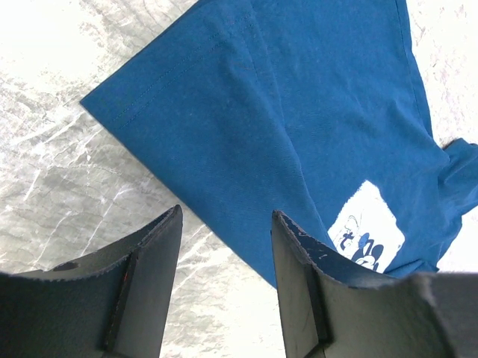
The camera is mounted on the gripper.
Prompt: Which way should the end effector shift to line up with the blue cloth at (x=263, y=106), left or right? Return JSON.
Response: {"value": "right"}

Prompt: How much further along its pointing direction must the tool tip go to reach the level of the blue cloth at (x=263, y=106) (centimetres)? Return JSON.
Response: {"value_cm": 12.3}

